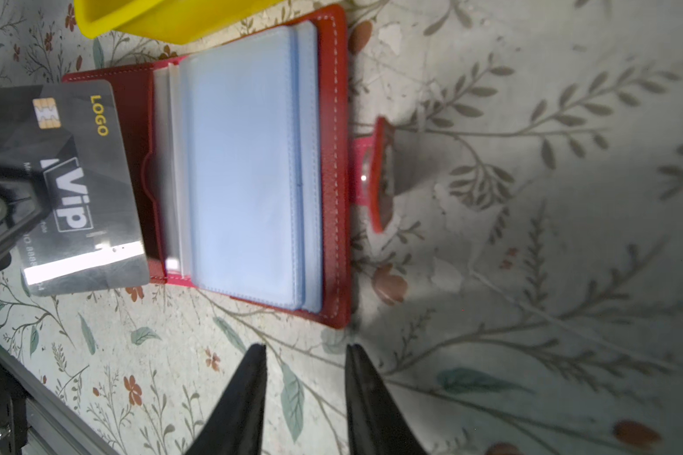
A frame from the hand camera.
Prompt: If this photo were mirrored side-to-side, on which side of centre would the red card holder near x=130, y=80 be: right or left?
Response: Right

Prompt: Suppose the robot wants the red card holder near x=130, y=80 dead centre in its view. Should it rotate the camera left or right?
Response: Left

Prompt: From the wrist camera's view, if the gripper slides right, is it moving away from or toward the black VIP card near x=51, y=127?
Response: Away from

